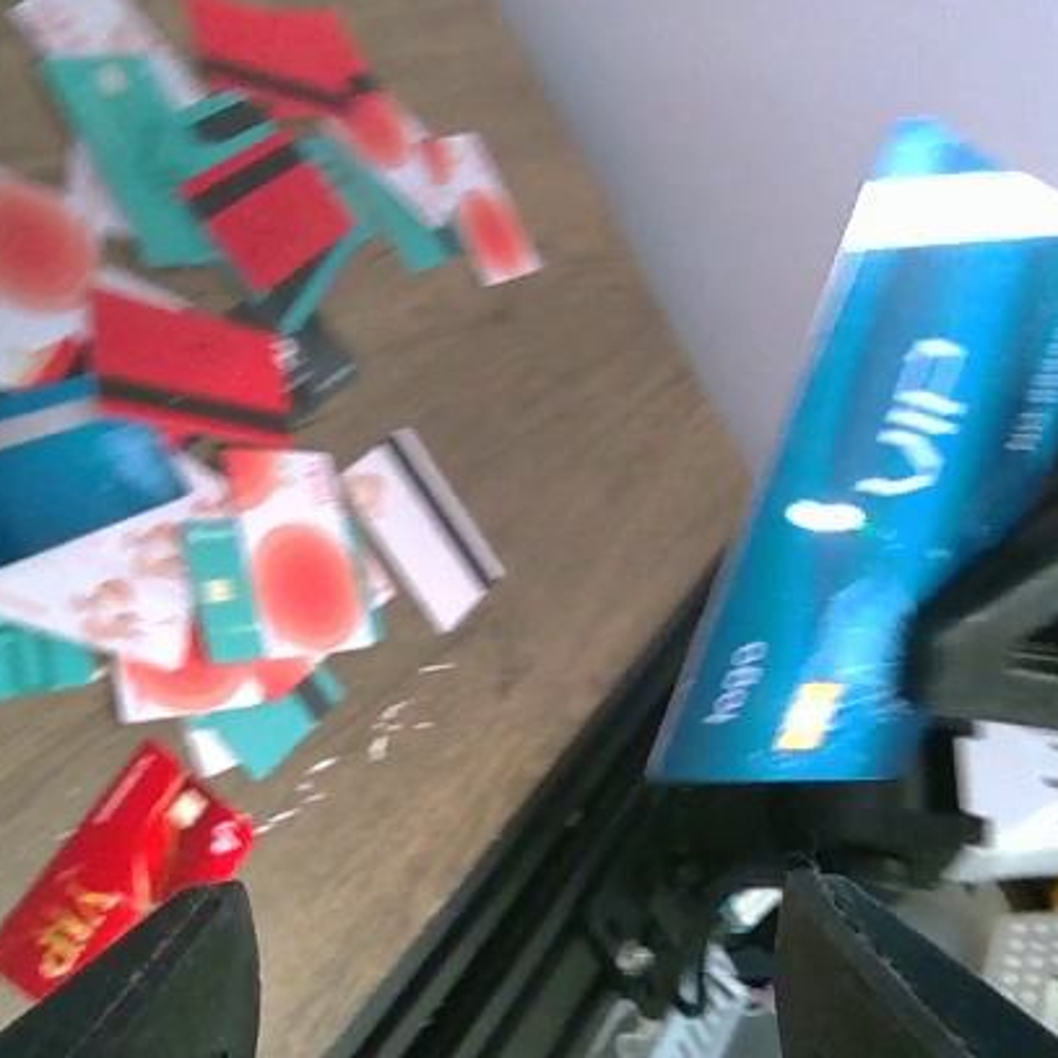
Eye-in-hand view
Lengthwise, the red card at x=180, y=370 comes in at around 3.3 inches.
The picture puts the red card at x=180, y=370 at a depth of 15.7 inches.
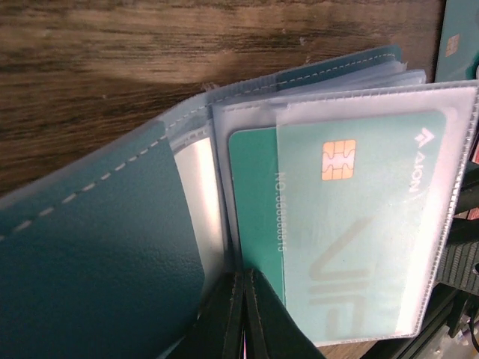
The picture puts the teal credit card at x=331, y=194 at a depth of 3.1 inches.
